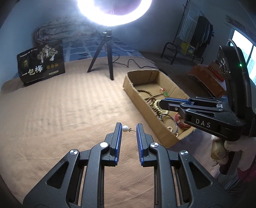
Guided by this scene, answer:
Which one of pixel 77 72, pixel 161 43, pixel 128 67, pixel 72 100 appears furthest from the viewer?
pixel 161 43

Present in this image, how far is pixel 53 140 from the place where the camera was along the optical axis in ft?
0.58

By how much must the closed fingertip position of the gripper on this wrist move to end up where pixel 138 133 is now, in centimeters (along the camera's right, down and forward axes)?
(1.1, -0.1, -3.2)

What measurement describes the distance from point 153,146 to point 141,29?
1939 millimetres

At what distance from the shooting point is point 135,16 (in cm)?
26.3

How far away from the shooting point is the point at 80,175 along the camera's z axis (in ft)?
0.17

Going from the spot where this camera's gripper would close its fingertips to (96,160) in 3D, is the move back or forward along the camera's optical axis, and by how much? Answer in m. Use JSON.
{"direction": "back", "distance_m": 0.072}

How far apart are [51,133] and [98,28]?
1.08 meters

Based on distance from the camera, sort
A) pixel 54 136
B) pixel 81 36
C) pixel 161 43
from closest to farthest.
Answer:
pixel 54 136, pixel 81 36, pixel 161 43

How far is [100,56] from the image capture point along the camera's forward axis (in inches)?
22.11

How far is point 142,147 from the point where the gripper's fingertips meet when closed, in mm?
55

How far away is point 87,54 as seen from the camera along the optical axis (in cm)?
56.5

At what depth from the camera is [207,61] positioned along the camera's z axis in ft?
6.60

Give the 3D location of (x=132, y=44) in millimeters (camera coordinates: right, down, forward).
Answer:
(72, -1072, 1631)

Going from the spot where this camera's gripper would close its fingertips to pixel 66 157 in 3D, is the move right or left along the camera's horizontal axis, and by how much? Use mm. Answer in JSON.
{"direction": "left", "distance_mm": 48}

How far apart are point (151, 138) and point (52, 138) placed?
236 millimetres

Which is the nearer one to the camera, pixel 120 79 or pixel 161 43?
pixel 120 79

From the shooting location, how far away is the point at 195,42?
1.58m

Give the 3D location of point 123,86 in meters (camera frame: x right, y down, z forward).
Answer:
(-0.017, -0.052, 0.348)

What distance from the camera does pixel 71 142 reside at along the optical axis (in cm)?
19.0

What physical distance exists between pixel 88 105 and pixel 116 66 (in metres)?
0.28

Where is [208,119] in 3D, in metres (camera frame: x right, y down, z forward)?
(0.086, 0.019, 0.079)

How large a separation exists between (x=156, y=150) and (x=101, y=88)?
0.30m

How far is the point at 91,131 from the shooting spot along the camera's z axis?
22.3cm

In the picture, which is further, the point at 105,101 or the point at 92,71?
the point at 92,71

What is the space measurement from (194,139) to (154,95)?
0.706ft

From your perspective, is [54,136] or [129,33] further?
[129,33]
